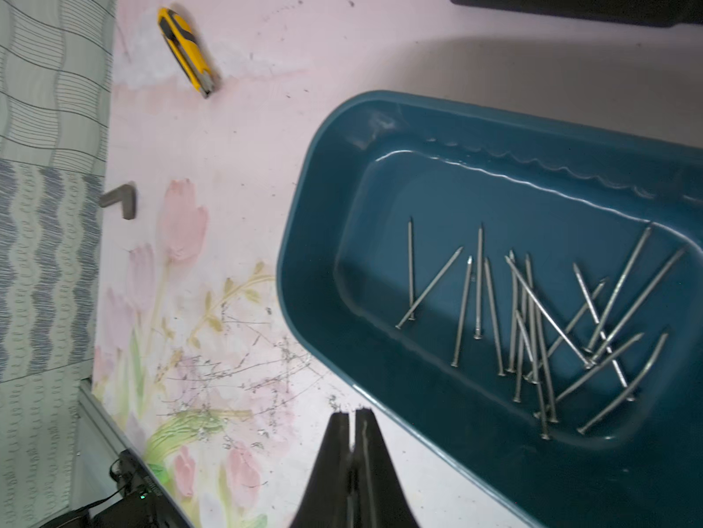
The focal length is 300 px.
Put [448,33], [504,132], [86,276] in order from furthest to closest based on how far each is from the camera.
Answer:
[86,276], [448,33], [504,132]

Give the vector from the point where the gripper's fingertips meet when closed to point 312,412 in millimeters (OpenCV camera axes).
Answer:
(-39, 89, 200)

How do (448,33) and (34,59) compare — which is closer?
(448,33)

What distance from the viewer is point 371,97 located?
172mm

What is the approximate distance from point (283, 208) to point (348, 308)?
12.0 cm

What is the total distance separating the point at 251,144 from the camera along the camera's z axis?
0.322 m

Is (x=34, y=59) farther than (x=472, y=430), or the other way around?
(x=34, y=59)

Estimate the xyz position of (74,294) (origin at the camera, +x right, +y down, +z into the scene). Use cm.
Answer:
(-53.0, 5.3, 56.0)

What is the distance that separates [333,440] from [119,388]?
2.013 feet

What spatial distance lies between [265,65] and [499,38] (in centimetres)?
22.8

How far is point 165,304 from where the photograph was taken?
427mm

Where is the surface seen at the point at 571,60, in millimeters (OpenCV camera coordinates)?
(133, -115, 178)

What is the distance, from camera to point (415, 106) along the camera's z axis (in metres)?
0.159

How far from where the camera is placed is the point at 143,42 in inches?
16.98

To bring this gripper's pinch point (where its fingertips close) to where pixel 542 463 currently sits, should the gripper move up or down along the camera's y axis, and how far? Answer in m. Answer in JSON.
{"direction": "down", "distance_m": 0.057}

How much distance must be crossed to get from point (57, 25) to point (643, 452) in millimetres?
818

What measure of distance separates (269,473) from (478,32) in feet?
1.395

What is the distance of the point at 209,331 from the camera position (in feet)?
1.232

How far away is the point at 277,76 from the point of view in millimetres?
299

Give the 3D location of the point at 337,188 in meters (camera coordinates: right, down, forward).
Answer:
(-0.011, -0.055, 0.231)

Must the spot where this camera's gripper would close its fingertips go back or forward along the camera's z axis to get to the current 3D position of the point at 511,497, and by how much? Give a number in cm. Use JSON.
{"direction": "forward", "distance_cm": 5.1}

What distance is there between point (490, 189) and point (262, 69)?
10.32 inches

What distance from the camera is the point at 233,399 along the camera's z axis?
357 mm

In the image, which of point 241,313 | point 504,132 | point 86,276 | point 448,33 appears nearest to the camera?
point 504,132

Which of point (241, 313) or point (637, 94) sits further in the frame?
point (241, 313)

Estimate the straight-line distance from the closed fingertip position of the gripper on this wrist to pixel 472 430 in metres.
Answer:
0.121

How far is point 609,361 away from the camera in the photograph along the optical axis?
6.70 inches
